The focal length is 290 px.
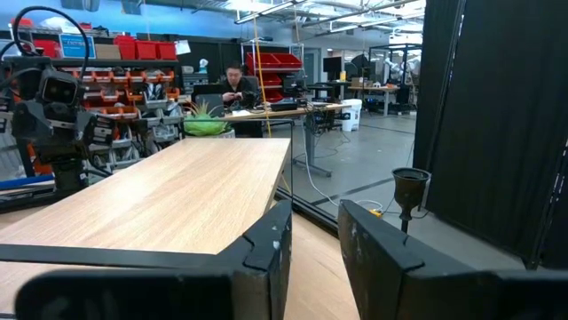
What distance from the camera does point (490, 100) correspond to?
180.7 cm

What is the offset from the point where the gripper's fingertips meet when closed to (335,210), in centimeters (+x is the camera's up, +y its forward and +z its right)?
(-39.4, 234.8, 41.7)

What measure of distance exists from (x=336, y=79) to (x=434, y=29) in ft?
9.612

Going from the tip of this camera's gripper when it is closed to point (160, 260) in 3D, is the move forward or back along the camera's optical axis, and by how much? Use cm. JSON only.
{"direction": "forward", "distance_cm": 6.3}

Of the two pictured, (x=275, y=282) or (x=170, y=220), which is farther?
(x=170, y=220)

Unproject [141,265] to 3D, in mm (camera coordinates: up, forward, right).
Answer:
(-61, 169, -85)

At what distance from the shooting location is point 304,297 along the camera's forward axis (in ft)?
1.119

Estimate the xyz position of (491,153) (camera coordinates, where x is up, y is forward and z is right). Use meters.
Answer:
(0.056, 1.834, 1.331)

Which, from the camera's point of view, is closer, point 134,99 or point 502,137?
point 502,137

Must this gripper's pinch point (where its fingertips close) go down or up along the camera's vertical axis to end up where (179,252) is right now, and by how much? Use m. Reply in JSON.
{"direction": "down", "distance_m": 0.040}

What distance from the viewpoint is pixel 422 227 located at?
84.21 inches

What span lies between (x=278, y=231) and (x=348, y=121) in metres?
4.849

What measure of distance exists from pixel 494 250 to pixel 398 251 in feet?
7.495

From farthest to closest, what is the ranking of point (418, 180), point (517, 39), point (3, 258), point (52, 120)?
point (517, 39)
point (52, 120)
point (418, 180)
point (3, 258)

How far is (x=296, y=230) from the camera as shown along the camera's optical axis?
0.488 m

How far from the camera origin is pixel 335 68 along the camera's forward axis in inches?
197.46

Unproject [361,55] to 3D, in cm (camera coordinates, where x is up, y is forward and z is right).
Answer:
(190.5, 512.3, 137.3)

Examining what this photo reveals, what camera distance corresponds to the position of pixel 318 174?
332.1cm

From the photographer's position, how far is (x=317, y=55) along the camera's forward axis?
5.092 metres

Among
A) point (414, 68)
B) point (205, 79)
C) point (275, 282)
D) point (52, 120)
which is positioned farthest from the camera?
point (414, 68)

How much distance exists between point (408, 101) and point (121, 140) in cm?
489.5

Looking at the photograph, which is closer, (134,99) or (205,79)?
(134,99)

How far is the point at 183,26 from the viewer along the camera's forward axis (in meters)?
4.540

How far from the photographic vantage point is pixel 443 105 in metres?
2.145

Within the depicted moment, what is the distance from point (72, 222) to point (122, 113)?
2.256 m

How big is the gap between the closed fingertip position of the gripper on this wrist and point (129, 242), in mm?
151

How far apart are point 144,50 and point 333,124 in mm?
3349
